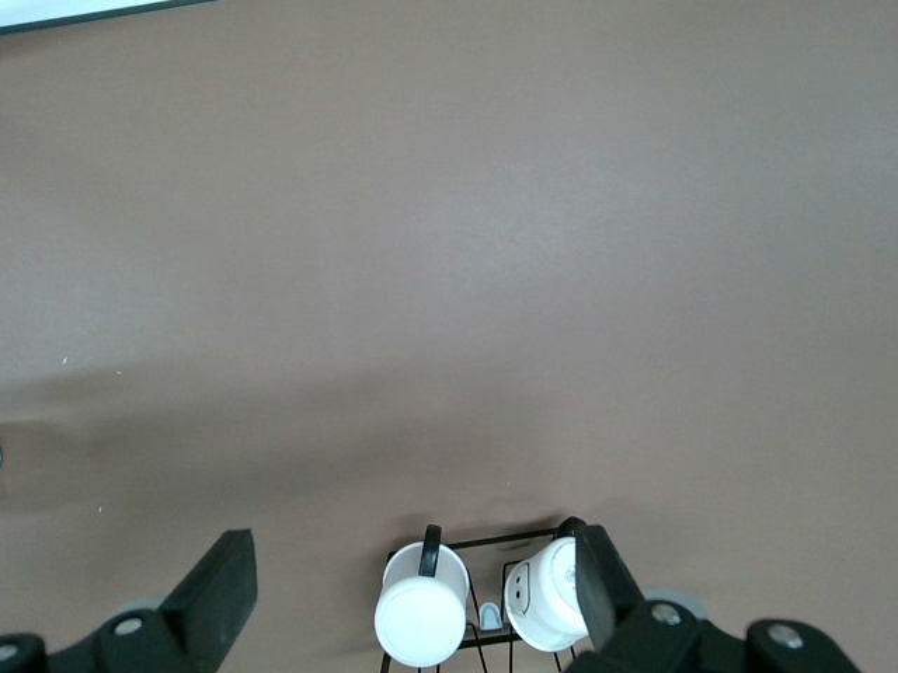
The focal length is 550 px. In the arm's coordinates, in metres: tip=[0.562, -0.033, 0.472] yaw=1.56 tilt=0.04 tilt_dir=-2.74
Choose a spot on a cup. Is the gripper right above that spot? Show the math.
Cup: pixel (418, 616)
Going straight down, the gripper lands at: (446, 359)
Gap right in the picture ~ -0.027 m
Gap up in the picture ~ -0.223 m
Picture right, in the arm's axes = (cos(yaw), sin(yaw)) = (cos(1.56), sin(1.56)) = (0.011, 1.000)
Picture up, in the arm's axes = (-sin(yaw), cos(yaw)) = (-1.000, 0.011)
Move = gap right * picture right + gap up * picture up = -0.027 * (0.011, 1.000) + (-0.223) * (-1.000, 0.011) = (0.223, -0.029) m
Goal = tip + move = (0.562, -0.033) + (0.223, -0.029) = (0.785, -0.062) m
Length of the move = sqrt(0.223**2 + (-0.029)**2) = 0.225 m
Lined up (within 0.02 m)? 0.225 >= 0.02, so no
